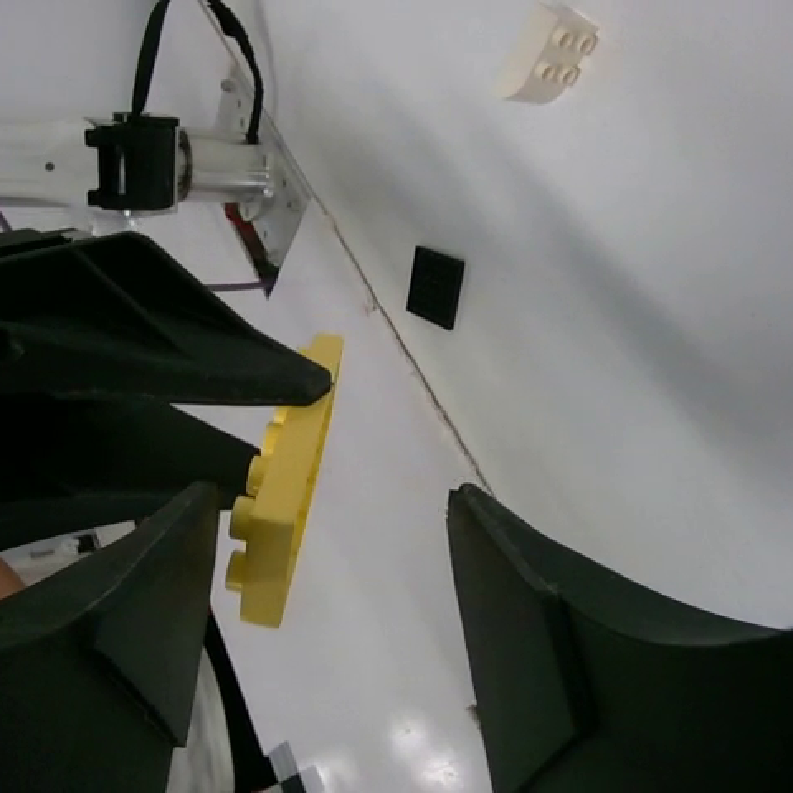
Tapping the white brick at [547, 50] on its right edge sends it which way, toward the centre or away from the centre of the image?
Answer:
toward the centre
If the camera panned left, would the white brick at [547, 50]'s distance from the centre of the view grow?
Answer:
yes
Which edge of the image, right or left, is the black square closer to than the gripper is?
Answer:
right
